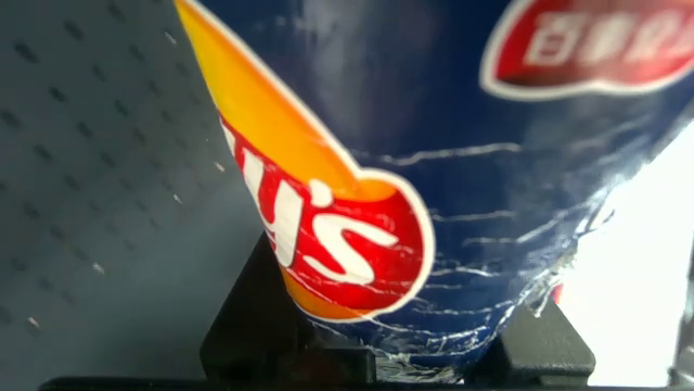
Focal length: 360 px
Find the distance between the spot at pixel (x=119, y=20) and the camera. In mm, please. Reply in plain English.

The camera sees the spot at pixel (x=119, y=20) at a depth of 194 mm.

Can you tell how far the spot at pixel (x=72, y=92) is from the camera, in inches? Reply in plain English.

The spot at pixel (x=72, y=92) has a depth from the camera of 7.5 in.

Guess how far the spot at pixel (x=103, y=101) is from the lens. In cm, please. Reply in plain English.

The spot at pixel (x=103, y=101) lies at roughly 20.8 cm from the camera.

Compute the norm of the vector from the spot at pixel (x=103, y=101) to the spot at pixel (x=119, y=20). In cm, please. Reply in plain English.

In the real scene, the spot at pixel (x=103, y=101) and the spot at pixel (x=119, y=20) are separated by 4.7 cm, point to point.

